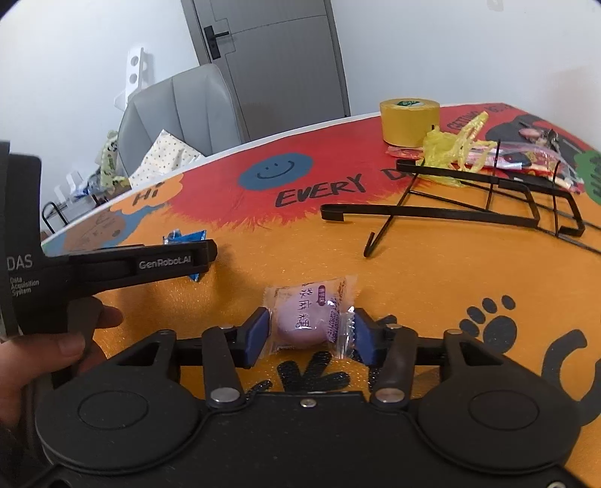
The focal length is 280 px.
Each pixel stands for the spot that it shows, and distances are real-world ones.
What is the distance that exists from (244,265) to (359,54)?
4.998 ft

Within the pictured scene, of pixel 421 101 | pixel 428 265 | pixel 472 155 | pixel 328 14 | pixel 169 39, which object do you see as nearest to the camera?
pixel 428 265

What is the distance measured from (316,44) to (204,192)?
5.518 ft

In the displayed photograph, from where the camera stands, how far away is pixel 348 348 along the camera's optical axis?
0.470 ft

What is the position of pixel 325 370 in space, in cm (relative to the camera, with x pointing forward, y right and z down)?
(15.2, 1.0, 7.1)

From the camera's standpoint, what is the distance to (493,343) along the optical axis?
0.450 ft

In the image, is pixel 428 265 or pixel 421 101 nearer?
pixel 428 265

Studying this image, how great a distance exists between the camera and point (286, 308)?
0.140m

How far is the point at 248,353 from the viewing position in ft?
0.312

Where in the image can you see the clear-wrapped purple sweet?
(308, 315)

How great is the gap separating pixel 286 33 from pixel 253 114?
0.600 metres

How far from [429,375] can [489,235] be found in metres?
0.134

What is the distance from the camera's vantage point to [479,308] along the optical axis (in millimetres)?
157

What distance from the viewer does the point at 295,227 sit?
25.4 cm

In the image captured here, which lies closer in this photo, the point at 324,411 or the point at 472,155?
the point at 324,411

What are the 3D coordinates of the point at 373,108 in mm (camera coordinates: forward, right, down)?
(1395, 358, -771)

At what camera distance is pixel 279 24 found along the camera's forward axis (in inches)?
52.49

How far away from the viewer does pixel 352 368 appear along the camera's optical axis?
15.0 cm
